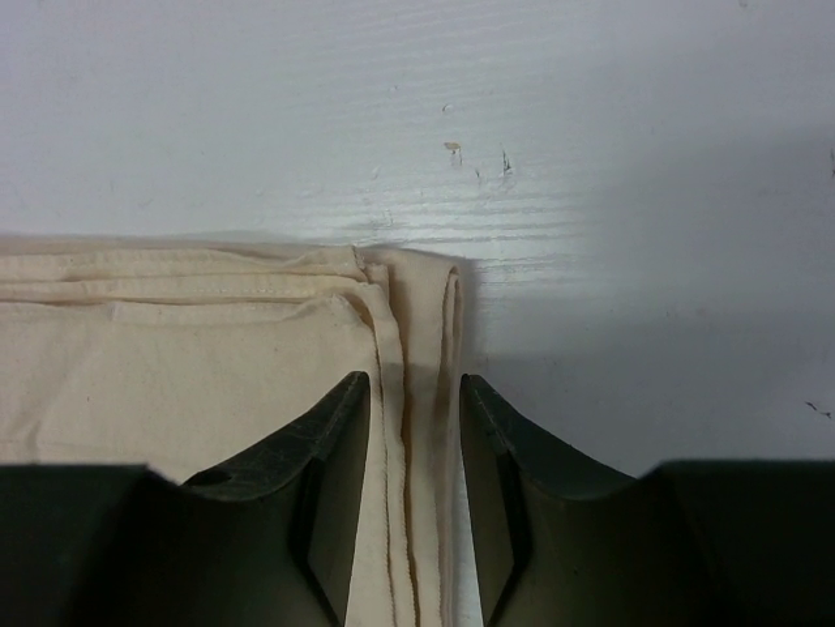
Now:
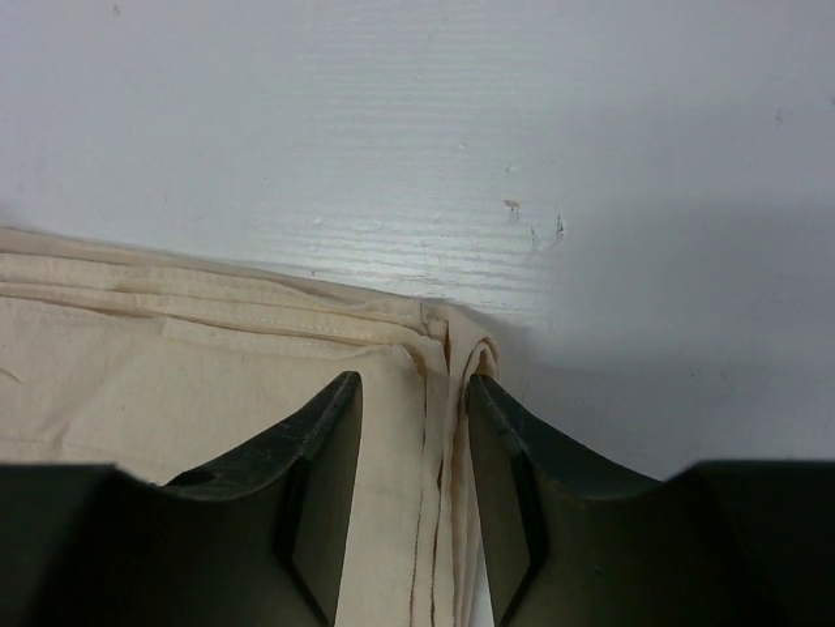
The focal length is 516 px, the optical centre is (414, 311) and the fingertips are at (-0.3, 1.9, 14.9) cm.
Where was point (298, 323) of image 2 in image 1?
[241, 288]
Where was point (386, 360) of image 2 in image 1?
[330, 314]
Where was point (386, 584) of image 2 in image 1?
[363, 549]
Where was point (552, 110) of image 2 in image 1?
[485, 36]
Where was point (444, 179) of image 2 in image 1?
[380, 129]
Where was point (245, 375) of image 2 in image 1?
[200, 350]
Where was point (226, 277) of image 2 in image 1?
[166, 251]
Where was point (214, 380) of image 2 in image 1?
[170, 360]
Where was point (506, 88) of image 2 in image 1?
[434, 18]
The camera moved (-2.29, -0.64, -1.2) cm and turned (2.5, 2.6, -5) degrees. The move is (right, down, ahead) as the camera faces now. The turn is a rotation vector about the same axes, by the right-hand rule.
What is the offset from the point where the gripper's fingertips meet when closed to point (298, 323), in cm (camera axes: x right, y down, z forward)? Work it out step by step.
Same point in image 1: (241, 288)
Lens distortion: small
Corrected for the turn = (241, 288) rotated by (-2.5, -2.6, 5) degrees = (217, 294)
Disparity in x = 217 - 298 = -81 px
Pixels from centre = 217 - 414 = -197 px
Depth = (focal length × move right - pixels from centre × move ahead) / disparity = (516 × (-2.29) - (-197) × (-1.2)) / (-81) = (-1181.64 - 236.4) / (-81) = -1418.04 / (-81) = 17.5 cm
Right of the camera = (x - centre x) × depth / focal length = (298 - 414) × 17.5 / 516 = -3.9 cm
Down from the camera = (y - centre y) × depth / focal length = (323 - 311) × 17.5 / 516 = 0.4 cm
From the fingertips = (right, down, depth) - fingertips = (-3.9, 0.4, 17.5) - (-0.3, 1.9, 14.9) = (-3.6, -1.5, 2.6) cm
Would the fingertips close on that exact spot? no
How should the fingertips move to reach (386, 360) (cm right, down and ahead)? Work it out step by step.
Same point in image 1: (330, 314)
Lens distortion: small
Corrected for the turn = (330, 314) rotated by (-2.5, -2.6, 5) degrees = (305, 328)
Disparity in x = 305 - 386 = -81 px
Pixels from centre = 305 - 414 = -109 px
Depth = (focal length × move right - pixels from centre × move ahead) / disparity = (516 × (-2.29) - (-109) × (-1.2)) / (-81) = (-1181.64 - 130.8) / (-81) = -1312.44 / (-81) = 16.2 cm
Right of the camera = (x - centre x) × depth / focal length = (386 - 414) × 16.2 / 516 = -0.9 cm
Down from the camera = (y - centre y) × depth / focal length = (360 - 311) × 16.2 / 516 = 1.5 cm
From the fingertips = (right, down, depth) - fingertips = (-0.9, 1.5, 16.2) - (-0.3, 1.9, 14.9) = (-0.6, -0.4, 1.3) cm
Would the fingertips close on that exact spot? maybe
